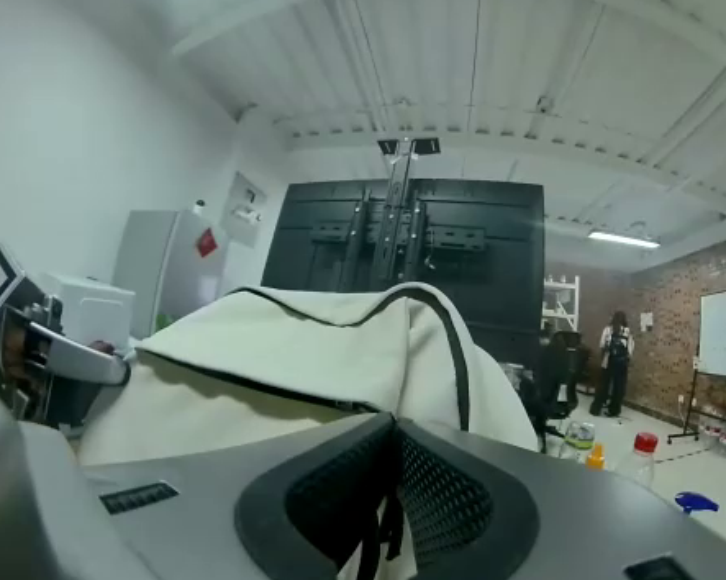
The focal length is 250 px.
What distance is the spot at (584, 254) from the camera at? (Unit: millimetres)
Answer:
2910 millimetres
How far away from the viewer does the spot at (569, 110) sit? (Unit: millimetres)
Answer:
1330 millimetres
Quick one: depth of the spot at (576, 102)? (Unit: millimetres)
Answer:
1229 millimetres
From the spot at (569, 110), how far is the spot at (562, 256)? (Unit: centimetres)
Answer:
240.7 centimetres
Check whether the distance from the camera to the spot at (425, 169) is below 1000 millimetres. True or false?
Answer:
False
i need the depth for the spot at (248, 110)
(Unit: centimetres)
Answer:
208.2 centimetres
